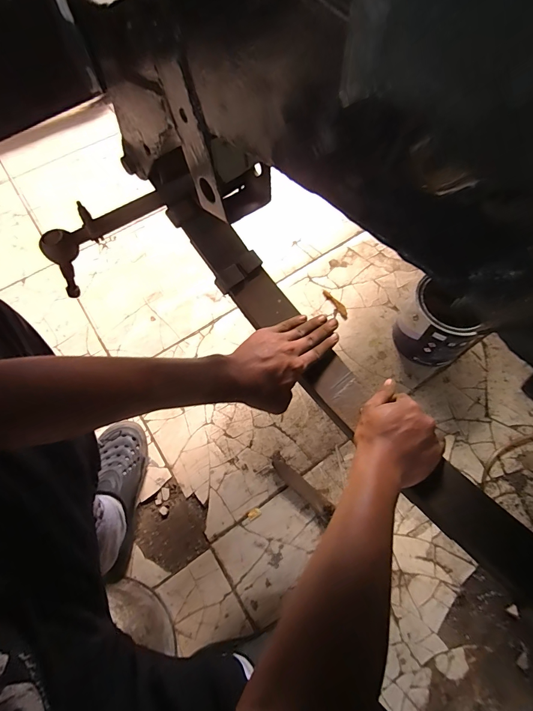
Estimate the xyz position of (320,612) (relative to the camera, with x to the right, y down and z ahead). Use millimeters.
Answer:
(42, 199, 268)

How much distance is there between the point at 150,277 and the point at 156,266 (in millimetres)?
38

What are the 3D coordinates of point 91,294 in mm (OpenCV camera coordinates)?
(-439, -153, 869)

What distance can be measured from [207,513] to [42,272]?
2.399 feet

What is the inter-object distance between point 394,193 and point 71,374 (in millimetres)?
309

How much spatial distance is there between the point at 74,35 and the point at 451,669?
0.968 m

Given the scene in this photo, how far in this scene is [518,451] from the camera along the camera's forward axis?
672 millimetres

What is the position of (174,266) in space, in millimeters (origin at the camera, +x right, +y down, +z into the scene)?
(-238, -228, 893)

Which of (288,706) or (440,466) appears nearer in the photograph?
(288,706)

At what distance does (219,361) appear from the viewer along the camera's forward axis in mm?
403

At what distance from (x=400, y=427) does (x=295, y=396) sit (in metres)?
0.343

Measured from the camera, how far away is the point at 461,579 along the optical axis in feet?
1.957

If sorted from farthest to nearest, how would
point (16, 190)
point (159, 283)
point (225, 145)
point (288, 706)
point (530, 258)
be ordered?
1. point (16, 190)
2. point (159, 283)
3. point (225, 145)
4. point (288, 706)
5. point (530, 258)

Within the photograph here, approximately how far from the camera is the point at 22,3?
31.2 centimetres

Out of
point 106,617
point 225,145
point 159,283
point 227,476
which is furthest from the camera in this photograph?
point 159,283

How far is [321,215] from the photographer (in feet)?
2.892

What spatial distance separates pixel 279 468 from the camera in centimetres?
68.1

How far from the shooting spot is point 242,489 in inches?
26.34

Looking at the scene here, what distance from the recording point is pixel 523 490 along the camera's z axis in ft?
2.132

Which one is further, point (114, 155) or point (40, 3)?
point (114, 155)

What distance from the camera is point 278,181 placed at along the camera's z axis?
2.720 feet

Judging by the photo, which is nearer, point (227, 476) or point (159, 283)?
point (227, 476)

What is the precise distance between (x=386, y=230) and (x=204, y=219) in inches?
13.49
